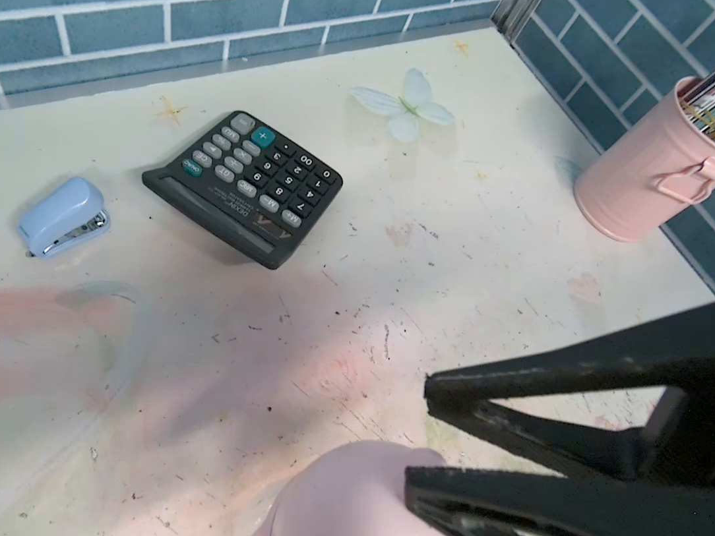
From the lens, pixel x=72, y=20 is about 351 mm away.
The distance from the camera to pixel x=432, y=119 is 519 mm.
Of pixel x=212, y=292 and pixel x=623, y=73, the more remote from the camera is pixel x=623, y=73.
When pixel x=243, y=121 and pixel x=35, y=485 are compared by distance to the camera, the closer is pixel x=35, y=485.
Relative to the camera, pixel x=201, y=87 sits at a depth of 427 mm.
